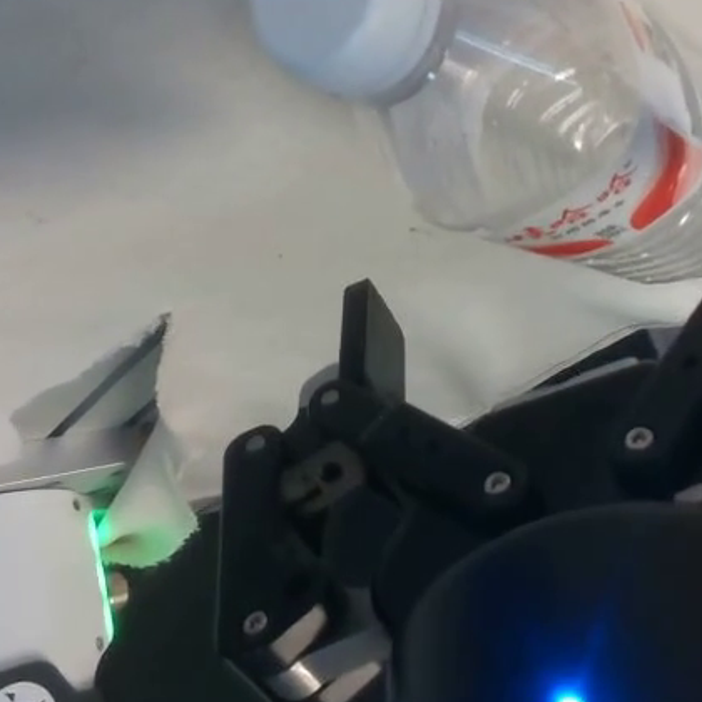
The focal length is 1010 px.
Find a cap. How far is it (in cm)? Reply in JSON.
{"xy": [346, 15], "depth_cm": 17.2}
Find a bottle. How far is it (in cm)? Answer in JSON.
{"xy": [540, 114], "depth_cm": 20.5}
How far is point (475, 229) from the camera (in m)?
0.237
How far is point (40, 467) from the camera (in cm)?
51.6
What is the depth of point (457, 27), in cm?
18.7
